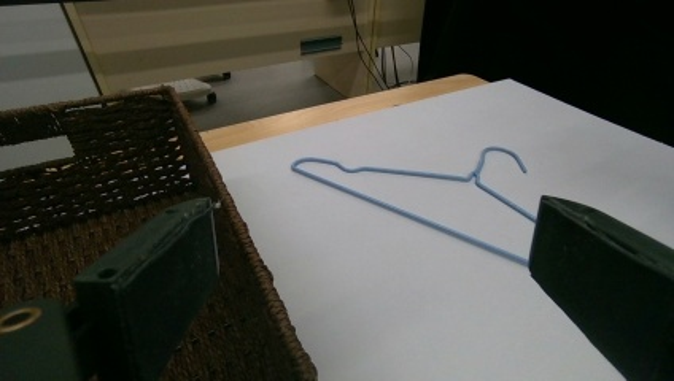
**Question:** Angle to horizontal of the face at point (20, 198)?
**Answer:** ~84 deg

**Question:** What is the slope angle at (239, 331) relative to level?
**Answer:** ~12 deg

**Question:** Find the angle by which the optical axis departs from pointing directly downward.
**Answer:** ~51 deg

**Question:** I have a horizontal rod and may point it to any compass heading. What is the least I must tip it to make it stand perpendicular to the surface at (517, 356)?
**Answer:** ~90 deg

